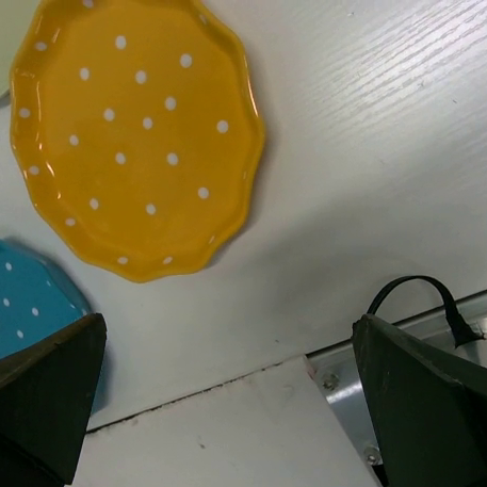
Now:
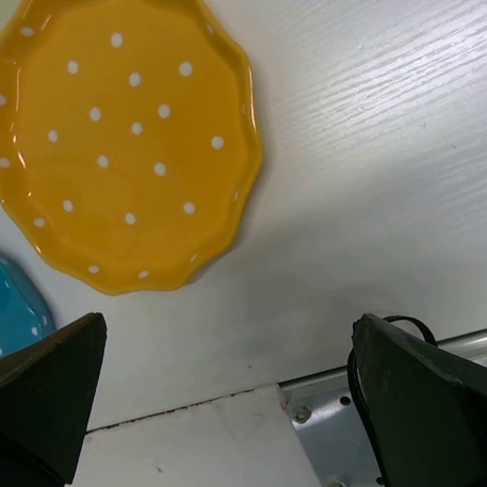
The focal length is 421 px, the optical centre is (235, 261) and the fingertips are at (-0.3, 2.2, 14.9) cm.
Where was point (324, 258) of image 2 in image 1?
[335, 227]
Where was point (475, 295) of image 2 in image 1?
out of view
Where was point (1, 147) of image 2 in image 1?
[30, 156]
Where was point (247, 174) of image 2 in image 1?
[252, 154]
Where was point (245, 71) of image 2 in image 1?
[240, 55]
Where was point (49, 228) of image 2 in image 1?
[79, 226]
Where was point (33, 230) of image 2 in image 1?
[65, 230]
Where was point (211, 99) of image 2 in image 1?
[212, 86]
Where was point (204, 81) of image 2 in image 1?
[203, 70]
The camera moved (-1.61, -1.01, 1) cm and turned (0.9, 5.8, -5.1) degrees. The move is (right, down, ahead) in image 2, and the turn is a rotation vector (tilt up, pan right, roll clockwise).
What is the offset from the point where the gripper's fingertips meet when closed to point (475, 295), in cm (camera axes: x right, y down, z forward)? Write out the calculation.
Match in image 1: out of view, so can't triangulate
Estimated depth ≈ 22.8 cm
Right of the camera = (x - centre x) · depth / focal length = (475 - 235) · 22.8 / 421 = 13.0 cm
Down from the camera = (y - centre y) · depth / focal length = (295 - 261) · 22.8 / 421 = 1.8 cm
Offset = (right, down, depth) - fingertips = (13.0, 1.8, 22.8) - (-0.3, 2.2, 14.9) = (13.3, -0.4, 7.9) cm
Would closing now pinch that exact spot? no
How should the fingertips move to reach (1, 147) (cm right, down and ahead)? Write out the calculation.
Match in image 1: (30, 156)
Lens distortion: small
With the camera's turn undone = (30, 156) rotated by (-0.9, -5.8, 5.1) degrees = (-14, 137)
Parallax in x = -14 - 1 = -15 px
Pixels from centre = -14 - 235 = -249 px
Depth = (focal length · move right - pixels from centre · move ahead) / parallax = (421 · (-1.61) - (-249) · 1) / (-15) = (-677.81 - (-249)) / (-15) = -428.81 / (-15) = 28.6 cm
Right of the camera ≈ -16.1 cm
Down from the camera ≈ -7.8 cm
Offset = (right, down, depth) - fingertips = (-16.1, -7.8, 28.6) - (-0.3, 2.2, 14.9) = (-15.8, -10.0, 13.7) cm
Would closing now pinch that exact spot? no
